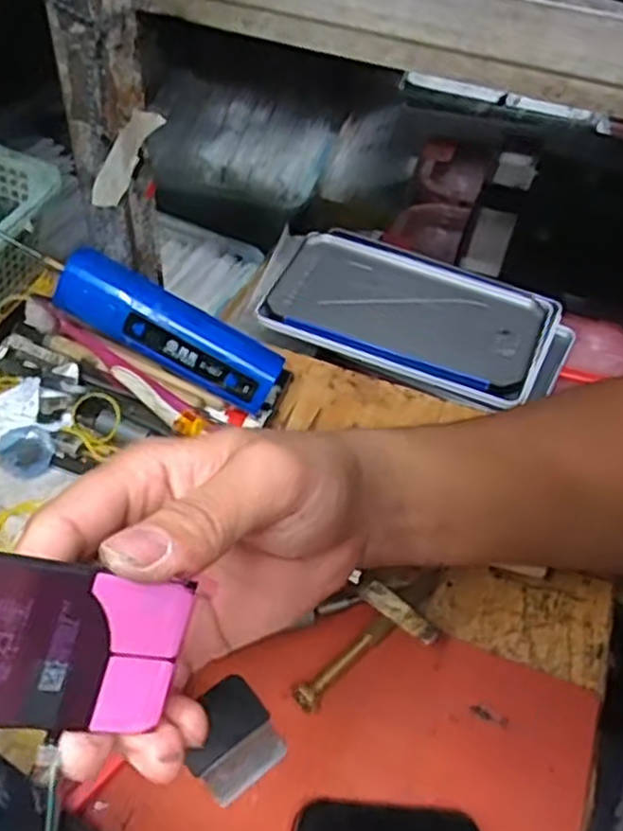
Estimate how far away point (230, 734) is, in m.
0.32
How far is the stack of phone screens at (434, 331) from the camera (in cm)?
52.5
